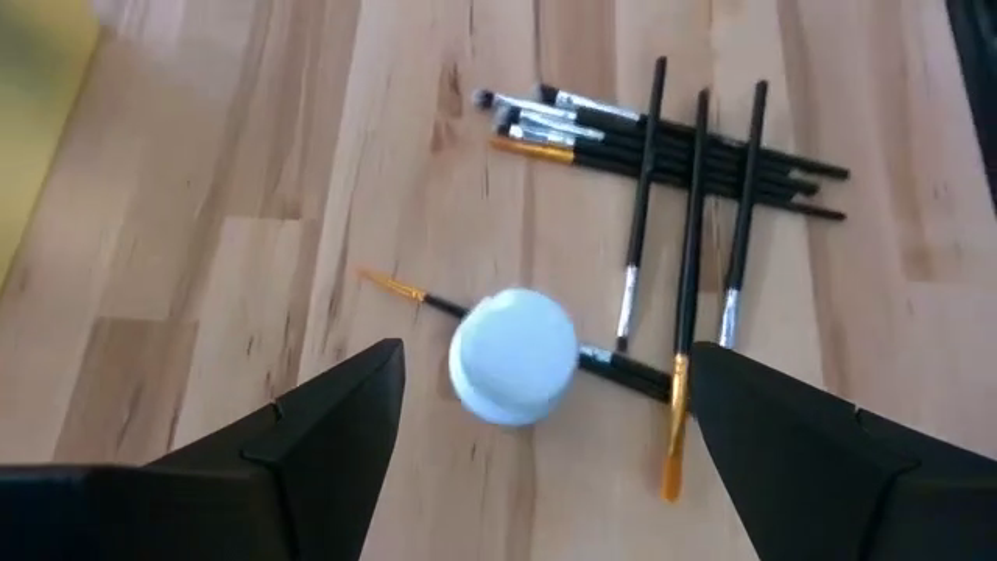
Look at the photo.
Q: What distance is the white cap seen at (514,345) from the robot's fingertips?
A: 9 millimeters
